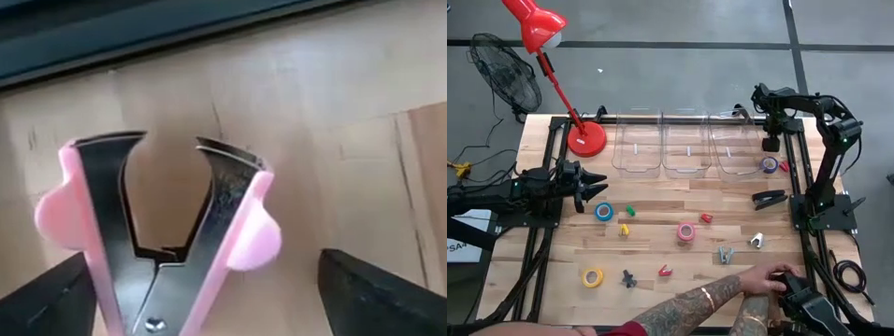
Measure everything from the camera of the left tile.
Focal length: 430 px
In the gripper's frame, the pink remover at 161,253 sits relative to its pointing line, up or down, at 10 mm up.
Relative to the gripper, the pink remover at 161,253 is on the left.
